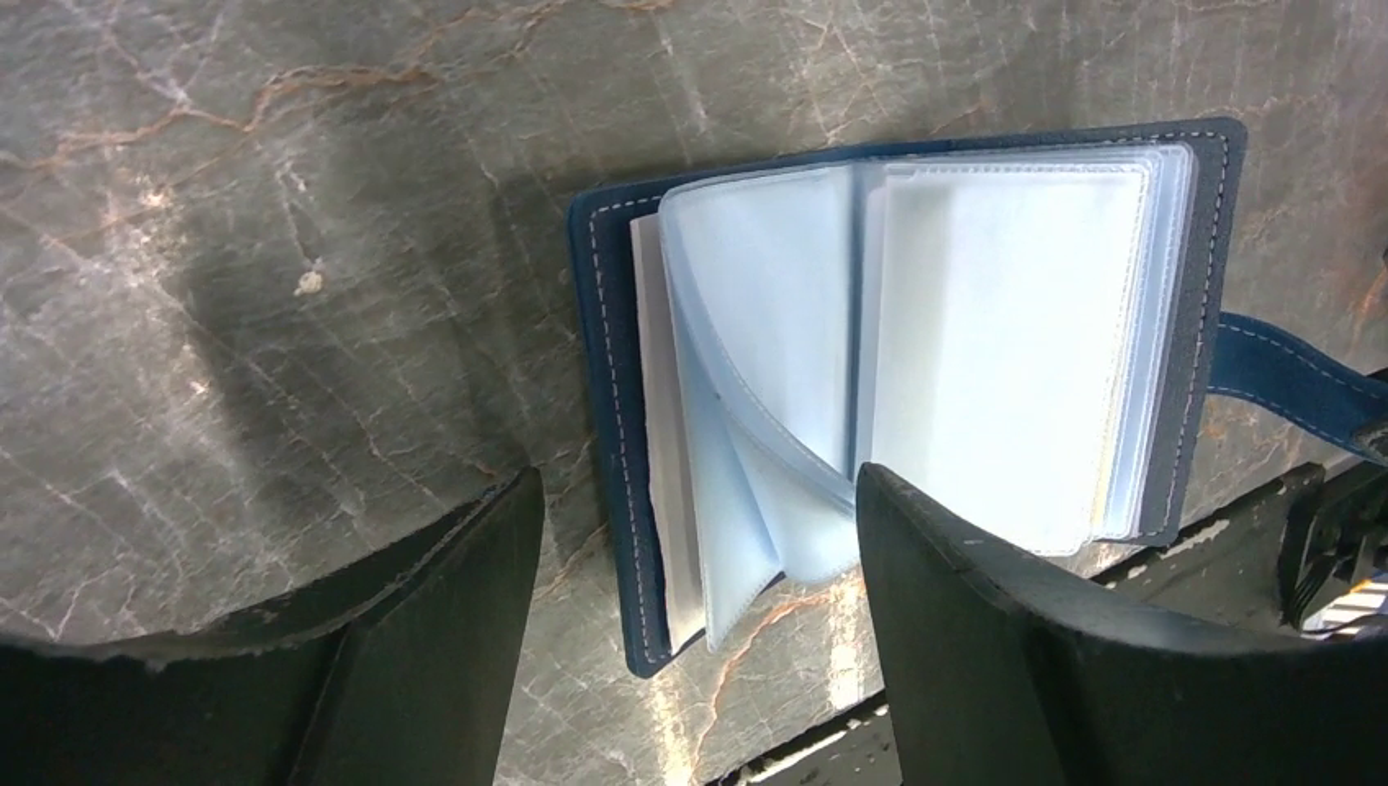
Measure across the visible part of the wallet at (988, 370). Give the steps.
Physical size ≈ 14.5 cm
Edges: (600, 435), (1267, 325)
Apparent size = √((1267 − 600)² + (435 − 325)²) = 676 px
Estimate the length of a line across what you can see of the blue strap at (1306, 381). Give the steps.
Physical size ≈ 1.5 cm
Edges: (1290, 421), (1319, 352)
Apparent size = √((1319 − 1290)² + (421 − 352)²) = 75 px
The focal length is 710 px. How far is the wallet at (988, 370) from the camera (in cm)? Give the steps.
Distance = focal length × physical size / apparent size = 710 × 14.5 / 676 = 15.2 cm
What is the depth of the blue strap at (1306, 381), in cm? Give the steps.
Distance = focal length × physical size / apparent size = 710 × 1.5 / 75 = 14.2 cm
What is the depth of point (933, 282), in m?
0.15
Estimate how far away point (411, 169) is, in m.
0.12
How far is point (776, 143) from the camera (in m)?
0.16
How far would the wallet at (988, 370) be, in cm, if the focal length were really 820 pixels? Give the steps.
Distance = focal length × physical size / apparent size = 820 × 14.5 / 676 = 17.6 cm
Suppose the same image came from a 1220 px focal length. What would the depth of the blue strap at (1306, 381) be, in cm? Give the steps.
Distance = focal length × physical size / apparent size = 1220 × 1.5 / 75 = 24.4 cm
